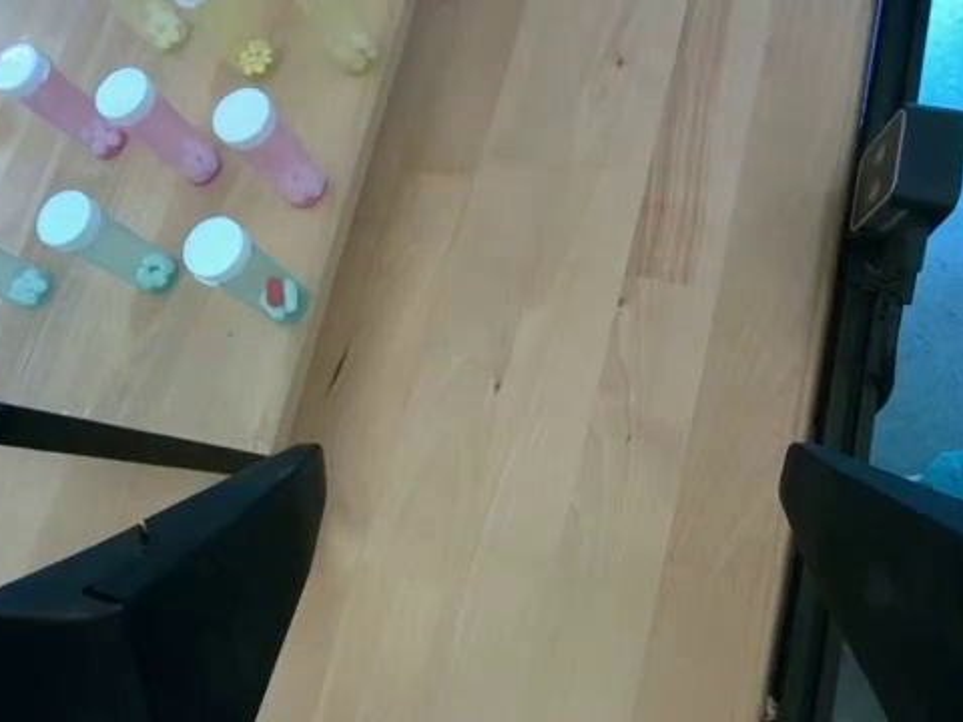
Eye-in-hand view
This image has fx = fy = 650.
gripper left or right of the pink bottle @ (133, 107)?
Right
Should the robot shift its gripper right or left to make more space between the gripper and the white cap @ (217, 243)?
Right
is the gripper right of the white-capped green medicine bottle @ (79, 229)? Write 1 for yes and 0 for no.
1
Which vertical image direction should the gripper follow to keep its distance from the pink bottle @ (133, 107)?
Down
